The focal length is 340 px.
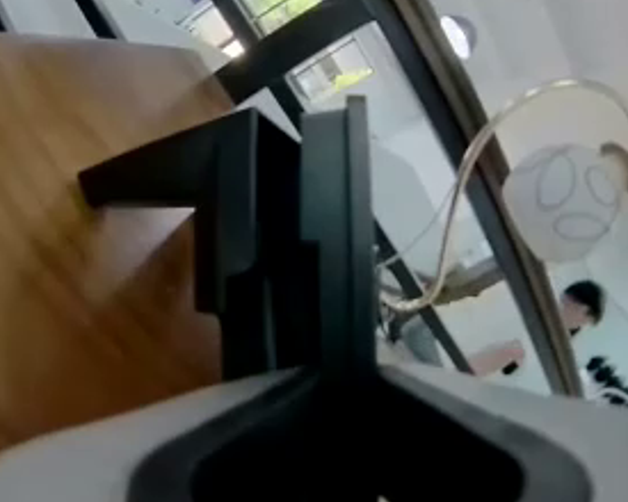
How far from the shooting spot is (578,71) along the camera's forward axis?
3222mm

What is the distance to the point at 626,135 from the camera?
2.23 metres

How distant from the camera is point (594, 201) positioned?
273 millimetres

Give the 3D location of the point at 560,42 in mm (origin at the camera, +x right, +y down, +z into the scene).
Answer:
(3025, -2483, 3158)

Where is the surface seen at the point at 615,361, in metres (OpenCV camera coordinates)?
(3.093, 1.268, 2.865)

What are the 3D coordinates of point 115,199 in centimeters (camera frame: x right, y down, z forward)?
(-8.1, -1.9, 12.9)

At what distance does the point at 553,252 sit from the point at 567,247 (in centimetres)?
1.5

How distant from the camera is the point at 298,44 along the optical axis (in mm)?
409

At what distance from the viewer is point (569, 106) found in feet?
10.30

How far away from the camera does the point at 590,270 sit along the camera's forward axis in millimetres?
3677

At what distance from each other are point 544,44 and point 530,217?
486.3cm

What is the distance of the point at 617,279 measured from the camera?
3330 mm

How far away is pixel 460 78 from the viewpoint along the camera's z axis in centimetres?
41.6

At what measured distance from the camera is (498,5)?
3606 mm

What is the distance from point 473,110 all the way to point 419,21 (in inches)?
5.82

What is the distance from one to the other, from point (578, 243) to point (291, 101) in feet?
1.31
